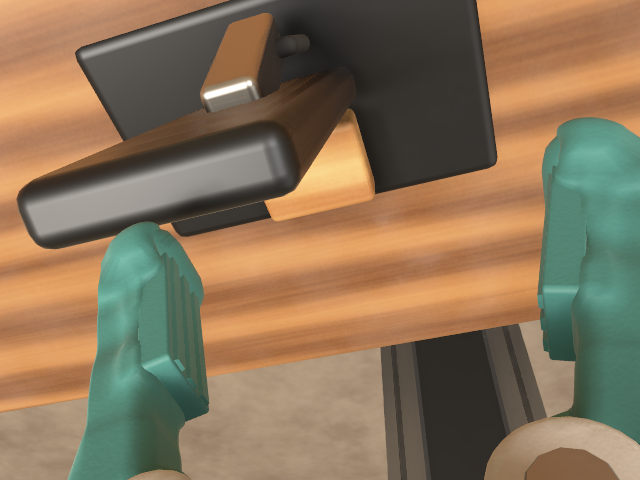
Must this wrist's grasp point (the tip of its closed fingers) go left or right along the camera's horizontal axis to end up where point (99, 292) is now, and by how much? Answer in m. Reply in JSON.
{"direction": "left", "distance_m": 0.050}

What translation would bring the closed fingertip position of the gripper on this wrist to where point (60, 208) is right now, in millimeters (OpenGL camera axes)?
(-67, 2, -14)

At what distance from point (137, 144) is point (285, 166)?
0.052 meters

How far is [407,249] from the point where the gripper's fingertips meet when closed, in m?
0.253

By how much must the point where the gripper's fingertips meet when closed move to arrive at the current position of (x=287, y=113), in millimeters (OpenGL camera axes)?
(-15, 25, -18)

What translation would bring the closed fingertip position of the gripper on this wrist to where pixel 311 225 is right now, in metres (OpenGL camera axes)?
(-0.013, 0.004, -0.239)

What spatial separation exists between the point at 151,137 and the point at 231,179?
0.170 ft

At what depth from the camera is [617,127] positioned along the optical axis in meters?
0.099

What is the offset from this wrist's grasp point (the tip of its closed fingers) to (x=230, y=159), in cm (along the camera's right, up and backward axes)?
(-2.7, 1.2, -0.5)

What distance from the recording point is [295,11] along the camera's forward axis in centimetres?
27.8

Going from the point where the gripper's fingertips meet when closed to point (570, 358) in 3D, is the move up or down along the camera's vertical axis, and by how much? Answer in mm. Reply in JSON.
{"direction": "down", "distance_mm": 23}

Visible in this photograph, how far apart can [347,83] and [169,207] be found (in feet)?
0.472

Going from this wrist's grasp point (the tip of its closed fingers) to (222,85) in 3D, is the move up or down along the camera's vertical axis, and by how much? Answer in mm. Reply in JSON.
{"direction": "up", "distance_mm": 48}

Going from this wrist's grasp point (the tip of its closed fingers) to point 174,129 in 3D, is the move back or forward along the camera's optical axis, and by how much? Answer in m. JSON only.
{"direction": "forward", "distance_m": 0.053}

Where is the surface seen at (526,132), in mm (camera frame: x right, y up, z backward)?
(110, 57, -317)

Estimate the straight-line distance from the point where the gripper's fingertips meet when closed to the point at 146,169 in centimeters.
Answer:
4.8

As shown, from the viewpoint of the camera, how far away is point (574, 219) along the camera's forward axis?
91 millimetres

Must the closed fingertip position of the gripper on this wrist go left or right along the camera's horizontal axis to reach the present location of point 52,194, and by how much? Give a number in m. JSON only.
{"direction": "left", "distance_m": 0.069}

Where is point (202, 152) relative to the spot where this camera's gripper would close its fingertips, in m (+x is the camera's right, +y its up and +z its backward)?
(-0.033, 0.014, -0.006)

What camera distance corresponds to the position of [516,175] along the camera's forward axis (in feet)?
1.097
